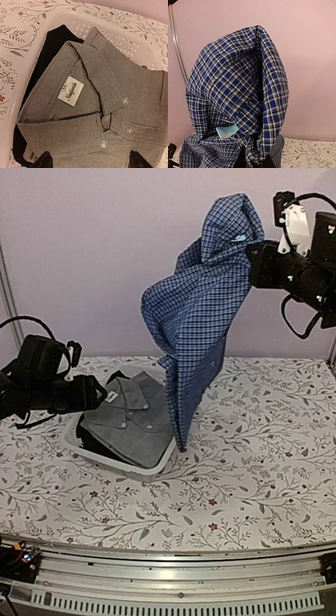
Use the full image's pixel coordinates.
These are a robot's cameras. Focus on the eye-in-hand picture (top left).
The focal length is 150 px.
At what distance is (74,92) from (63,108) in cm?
2.4

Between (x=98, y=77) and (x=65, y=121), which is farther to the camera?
(x=98, y=77)

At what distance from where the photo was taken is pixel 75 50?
202 mm

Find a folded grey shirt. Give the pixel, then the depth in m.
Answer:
(100,116), 0.198 m

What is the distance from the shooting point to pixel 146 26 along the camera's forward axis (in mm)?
529

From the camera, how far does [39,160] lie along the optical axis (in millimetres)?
78

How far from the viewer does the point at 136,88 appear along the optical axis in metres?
0.26

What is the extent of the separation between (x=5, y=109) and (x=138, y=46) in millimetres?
321

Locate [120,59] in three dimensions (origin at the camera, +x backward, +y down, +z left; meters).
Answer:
(-0.268, -0.047, -0.069)

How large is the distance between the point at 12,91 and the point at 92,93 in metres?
0.18

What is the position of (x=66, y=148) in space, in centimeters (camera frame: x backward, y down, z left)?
(-16.1, 7.7, 2.1)

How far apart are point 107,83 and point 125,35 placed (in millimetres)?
148

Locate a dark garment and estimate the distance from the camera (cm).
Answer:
(51, 44), 21.7 cm

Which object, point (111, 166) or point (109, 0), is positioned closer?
point (111, 166)

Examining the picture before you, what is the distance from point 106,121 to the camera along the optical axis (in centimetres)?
20.1

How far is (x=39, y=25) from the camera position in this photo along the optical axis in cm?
36.2

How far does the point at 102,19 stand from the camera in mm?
452

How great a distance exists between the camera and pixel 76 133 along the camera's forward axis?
17.0cm

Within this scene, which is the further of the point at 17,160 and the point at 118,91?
the point at 118,91
